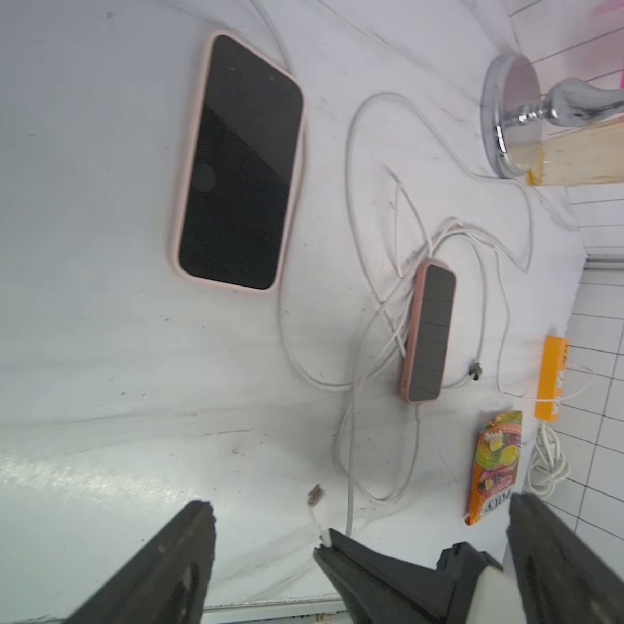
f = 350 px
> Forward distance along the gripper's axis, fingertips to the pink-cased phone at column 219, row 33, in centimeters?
20.3
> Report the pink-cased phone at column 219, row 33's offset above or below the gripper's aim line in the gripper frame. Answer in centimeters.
up 13.4
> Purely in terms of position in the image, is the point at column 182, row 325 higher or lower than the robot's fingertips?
higher
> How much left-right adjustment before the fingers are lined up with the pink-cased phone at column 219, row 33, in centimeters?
left 7.8
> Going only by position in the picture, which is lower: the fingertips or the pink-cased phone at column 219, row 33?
the fingertips
